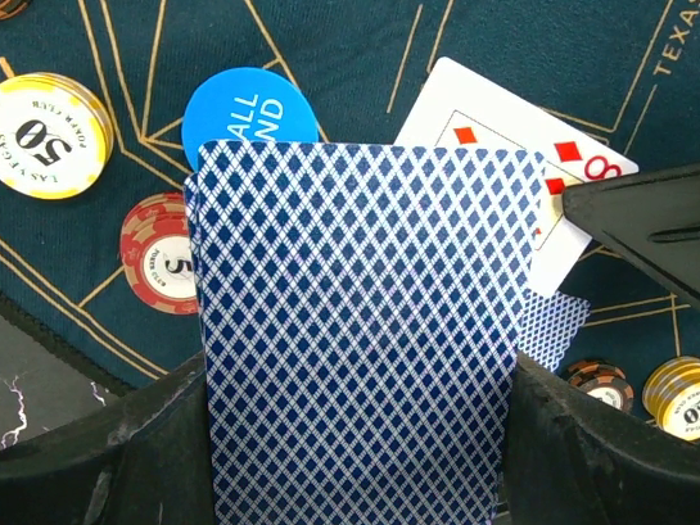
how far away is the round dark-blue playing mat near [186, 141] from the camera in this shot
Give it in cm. I can't tell, because I don't see any round dark-blue playing mat.
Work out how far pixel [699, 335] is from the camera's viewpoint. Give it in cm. The camera is 28.4cm from pixel [699, 335].
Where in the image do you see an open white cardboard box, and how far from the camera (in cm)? I can't answer that: there isn't an open white cardboard box in the photo.
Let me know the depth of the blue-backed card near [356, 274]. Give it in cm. Approximately 10.5cm.
